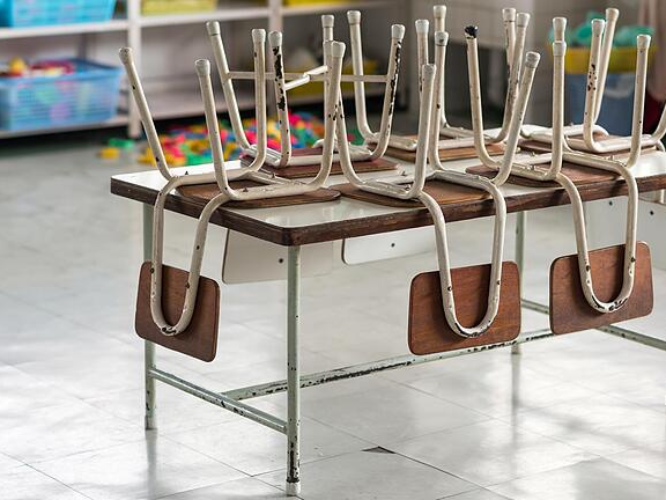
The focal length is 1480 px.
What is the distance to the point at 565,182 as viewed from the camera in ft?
10.9

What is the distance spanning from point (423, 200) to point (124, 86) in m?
4.80

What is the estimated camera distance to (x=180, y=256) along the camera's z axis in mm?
5290

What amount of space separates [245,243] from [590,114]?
93cm

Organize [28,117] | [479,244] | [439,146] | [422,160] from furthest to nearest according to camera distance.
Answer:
[28,117]
[479,244]
[439,146]
[422,160]

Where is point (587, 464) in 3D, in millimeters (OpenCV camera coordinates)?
(581, 489, 3373)

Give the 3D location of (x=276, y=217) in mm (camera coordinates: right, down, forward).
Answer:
(-116, -68, 3051)

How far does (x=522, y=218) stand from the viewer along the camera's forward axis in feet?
13.4

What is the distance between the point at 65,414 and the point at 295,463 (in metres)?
0.77

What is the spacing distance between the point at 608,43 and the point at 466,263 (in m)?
1.76

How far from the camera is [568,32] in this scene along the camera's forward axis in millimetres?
7258

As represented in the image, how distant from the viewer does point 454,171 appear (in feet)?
11.0

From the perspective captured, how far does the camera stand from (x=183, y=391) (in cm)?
379

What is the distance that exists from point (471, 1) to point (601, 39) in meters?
4.06

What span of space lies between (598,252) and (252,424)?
94 centimetres

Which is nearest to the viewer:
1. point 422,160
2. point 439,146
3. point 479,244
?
point 422,160

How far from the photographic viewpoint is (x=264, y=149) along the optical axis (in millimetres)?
3170

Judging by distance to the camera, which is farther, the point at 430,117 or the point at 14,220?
the point at 14,220

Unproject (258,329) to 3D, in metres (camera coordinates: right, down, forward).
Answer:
(-0.22, 0.24, 4.43)

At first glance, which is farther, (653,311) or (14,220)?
(14,220)

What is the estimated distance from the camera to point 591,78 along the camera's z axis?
11.4 feet

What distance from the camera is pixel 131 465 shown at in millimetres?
3340
